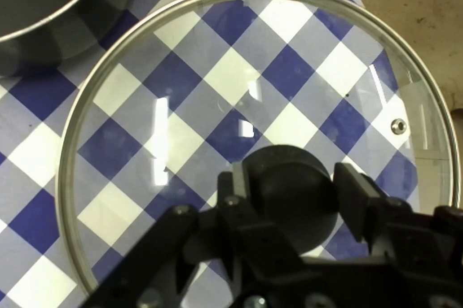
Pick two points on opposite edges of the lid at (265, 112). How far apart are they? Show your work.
True span ≈ 22.9 cm
Opposite edges: (60, 161), (429, 74)
Span in the image = sqrt((429 - 60)^2 + (161 - 74)^2) = 379 px
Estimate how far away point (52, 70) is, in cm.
29.9
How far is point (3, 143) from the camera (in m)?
0.29
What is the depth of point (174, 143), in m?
0.31
